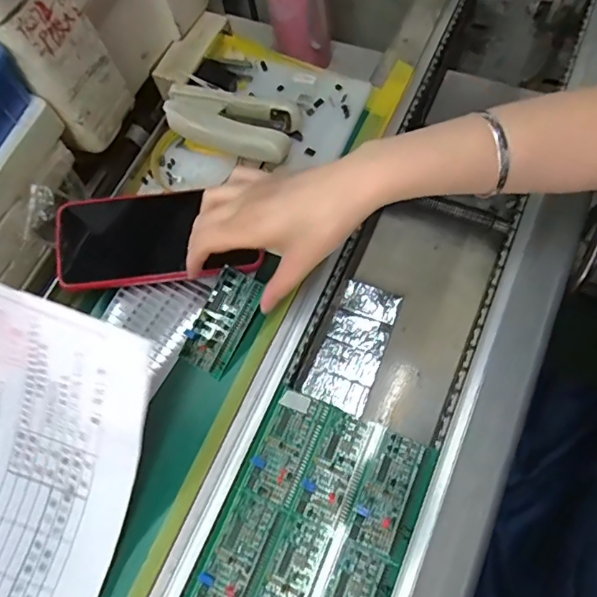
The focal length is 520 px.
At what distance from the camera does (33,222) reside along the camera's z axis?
0.480 meters

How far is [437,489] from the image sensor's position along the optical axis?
1.198 ft

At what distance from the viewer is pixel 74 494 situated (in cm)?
35.5

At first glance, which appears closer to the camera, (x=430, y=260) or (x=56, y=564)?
(x=56, y=564)

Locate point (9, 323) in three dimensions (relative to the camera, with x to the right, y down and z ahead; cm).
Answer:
(-19.0, 1.7, 33.9)

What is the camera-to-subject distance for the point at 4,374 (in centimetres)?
35.1

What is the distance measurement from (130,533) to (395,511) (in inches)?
7.57

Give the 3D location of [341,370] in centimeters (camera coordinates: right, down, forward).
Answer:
(4.2, 7.1, 50.9)

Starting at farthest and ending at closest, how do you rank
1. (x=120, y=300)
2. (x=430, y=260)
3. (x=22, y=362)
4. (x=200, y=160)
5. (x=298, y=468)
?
(x=430, y=260)
(x=200, y=160)
(x=120, y=300)
(x=298, y=468)
(x=22, y=362)

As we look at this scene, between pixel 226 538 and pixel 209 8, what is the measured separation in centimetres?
59.2

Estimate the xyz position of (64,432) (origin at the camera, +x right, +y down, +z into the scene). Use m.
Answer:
(-0.158, 0.091, 0.350)

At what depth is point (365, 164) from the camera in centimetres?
32.1

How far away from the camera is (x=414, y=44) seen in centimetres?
51.3

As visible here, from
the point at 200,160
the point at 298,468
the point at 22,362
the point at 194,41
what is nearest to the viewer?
the point at 22,362

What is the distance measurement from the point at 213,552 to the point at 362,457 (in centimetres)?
12.5

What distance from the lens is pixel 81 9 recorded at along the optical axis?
0.466 meters

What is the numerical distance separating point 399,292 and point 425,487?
22.1 centimetres

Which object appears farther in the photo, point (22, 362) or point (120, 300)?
point (120, 300)

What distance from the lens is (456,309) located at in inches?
21.05

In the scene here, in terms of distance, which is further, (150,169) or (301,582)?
(150,169)

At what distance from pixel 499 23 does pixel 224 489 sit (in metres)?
0.646

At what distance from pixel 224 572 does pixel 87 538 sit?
9.6cm

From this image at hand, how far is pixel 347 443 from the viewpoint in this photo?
386 millimetres
